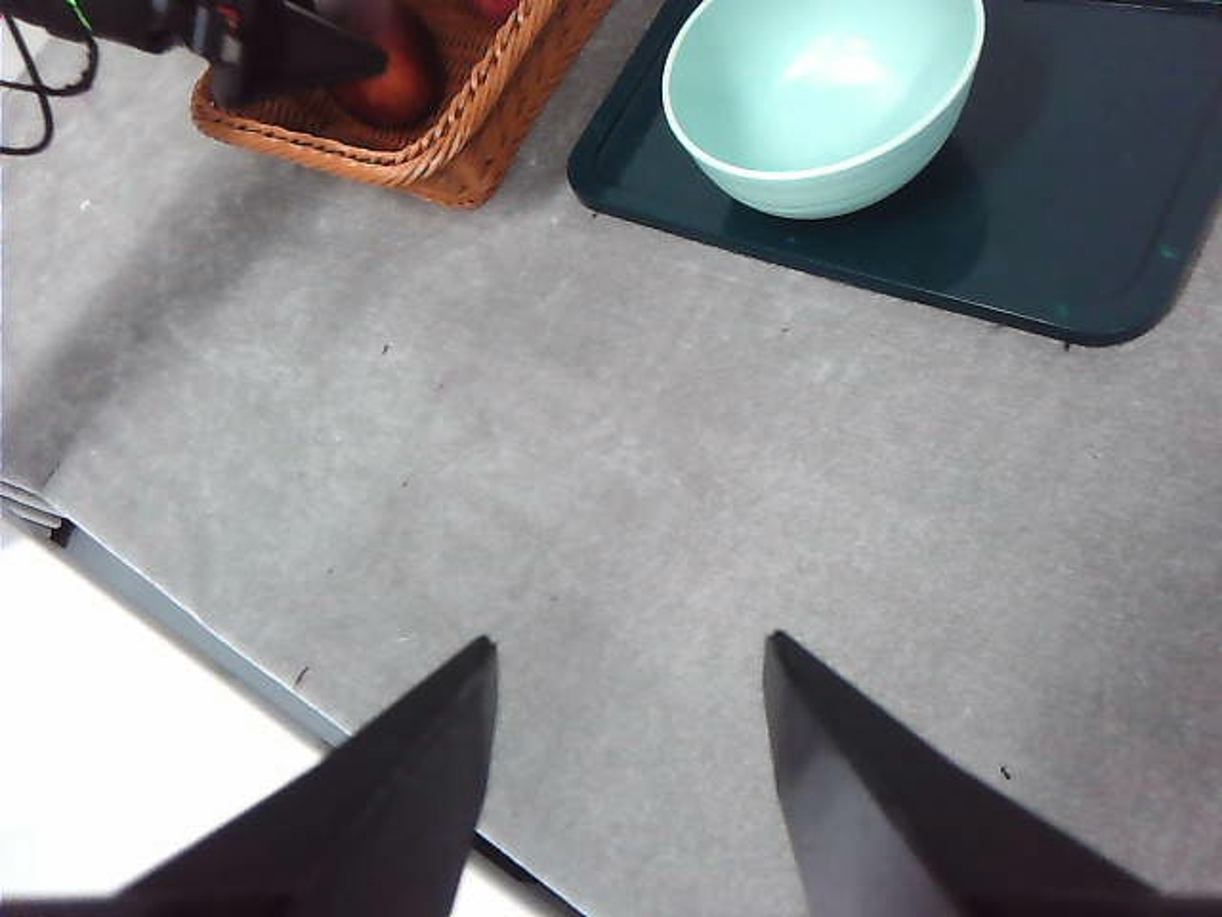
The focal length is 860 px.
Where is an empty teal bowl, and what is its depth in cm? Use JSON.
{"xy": [821, 98], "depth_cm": 38.3}
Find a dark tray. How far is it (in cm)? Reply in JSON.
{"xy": [1089, 213], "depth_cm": 32.3}
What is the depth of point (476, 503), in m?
0.37
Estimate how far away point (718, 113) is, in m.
0.37
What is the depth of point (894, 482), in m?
0.31
